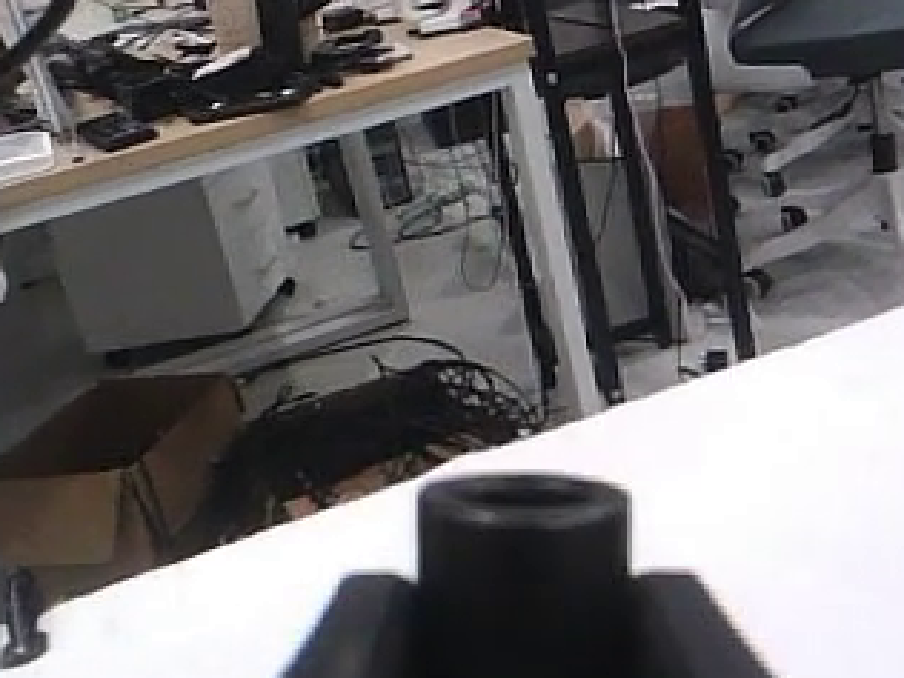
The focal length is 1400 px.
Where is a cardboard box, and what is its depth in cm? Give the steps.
Position in the image: (90, 504)
Opposite edges: (13, 565), (236, 390)
Span in pixels = √((236 − 13)² + (565 − 390)²) = 283 px
Real span ≈ 42.8 cm
Depth = focal length × real span ÷ span in pixels = 1400 × 42.8 ÷ 283 = 211.7 cm
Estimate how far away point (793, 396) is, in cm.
74.0
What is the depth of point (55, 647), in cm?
66.2
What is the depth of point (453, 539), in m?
0.11
